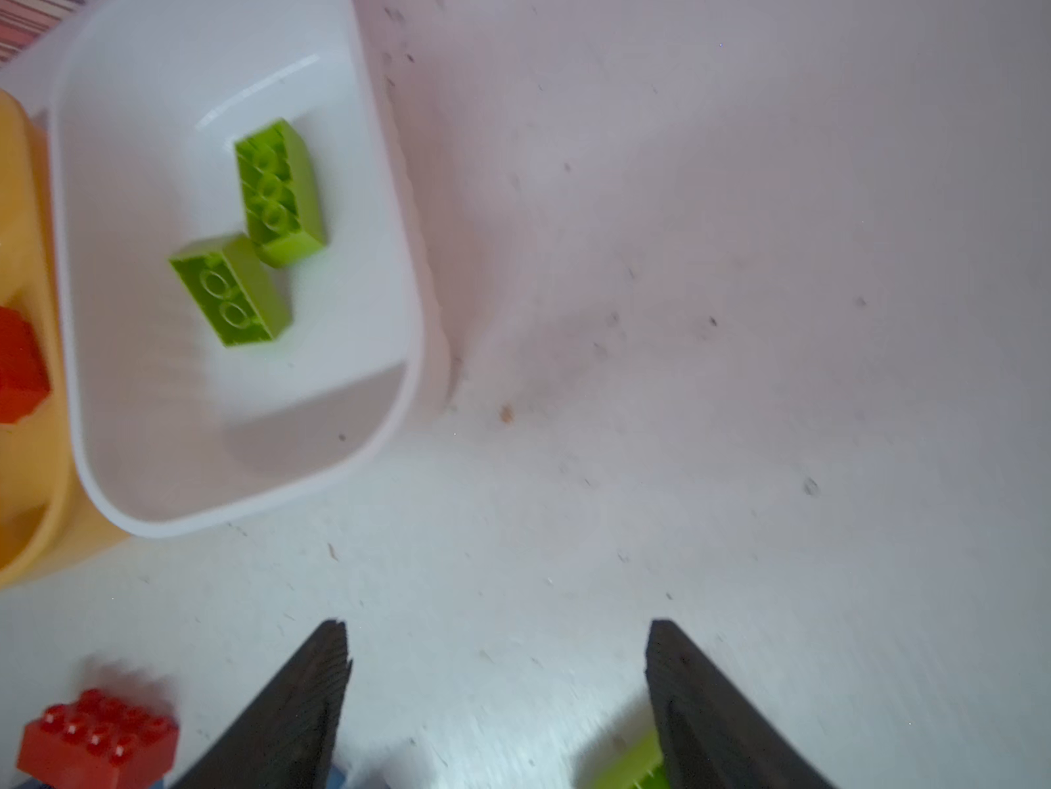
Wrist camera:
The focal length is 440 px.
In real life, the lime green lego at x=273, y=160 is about 2.7 inches long.
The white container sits 9.3 inches from the camera.
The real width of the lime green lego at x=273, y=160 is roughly 1.5 inches.
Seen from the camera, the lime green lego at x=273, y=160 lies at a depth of 9.2 inches.
